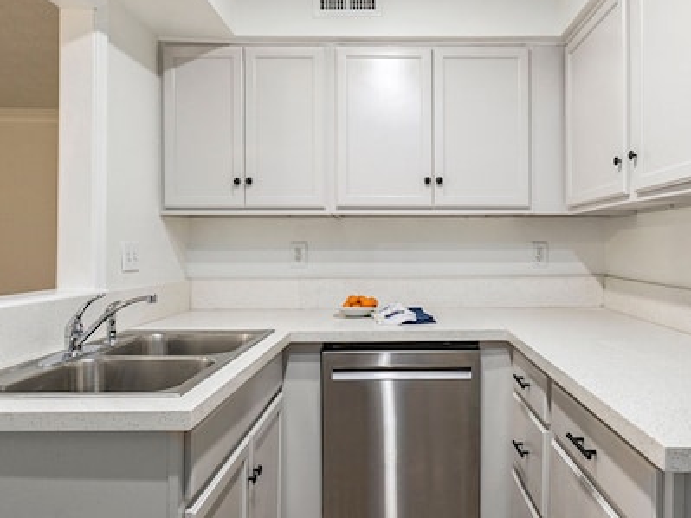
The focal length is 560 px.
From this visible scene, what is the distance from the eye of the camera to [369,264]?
2.77m

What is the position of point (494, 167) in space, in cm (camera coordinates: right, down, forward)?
(68, -42, 245)

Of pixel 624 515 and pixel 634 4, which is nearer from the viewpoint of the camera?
pixel 624 515

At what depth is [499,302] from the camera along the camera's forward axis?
2.69 metres

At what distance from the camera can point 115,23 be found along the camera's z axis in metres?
2.12

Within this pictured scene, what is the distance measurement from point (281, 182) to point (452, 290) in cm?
97

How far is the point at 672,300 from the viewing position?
1946mm

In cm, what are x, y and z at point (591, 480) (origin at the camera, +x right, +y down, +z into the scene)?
(54, 49, 118)

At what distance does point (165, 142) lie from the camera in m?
2.54

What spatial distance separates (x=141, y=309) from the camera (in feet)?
7.58

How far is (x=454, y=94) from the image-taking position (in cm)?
245

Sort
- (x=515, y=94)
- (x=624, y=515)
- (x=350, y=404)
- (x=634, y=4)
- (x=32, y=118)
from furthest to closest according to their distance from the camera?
(x=32, y=118) > (x=515, y=94) > (x=350, y=404) > (x=634, y=4) > (x=624, y=515)

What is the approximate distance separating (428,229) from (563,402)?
4.77ft

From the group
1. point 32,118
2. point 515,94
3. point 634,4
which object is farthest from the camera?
point 32,118

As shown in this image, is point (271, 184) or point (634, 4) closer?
point (634, 4)

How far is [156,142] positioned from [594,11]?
1.90 metres

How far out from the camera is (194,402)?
1181 mm

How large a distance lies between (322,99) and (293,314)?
98 cm

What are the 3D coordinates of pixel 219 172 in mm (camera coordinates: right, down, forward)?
(-554, -387, 2542)

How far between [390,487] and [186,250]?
1.50 metres

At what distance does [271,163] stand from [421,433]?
4.35ft

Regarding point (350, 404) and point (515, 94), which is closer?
point (350, 404)

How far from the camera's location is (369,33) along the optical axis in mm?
2431
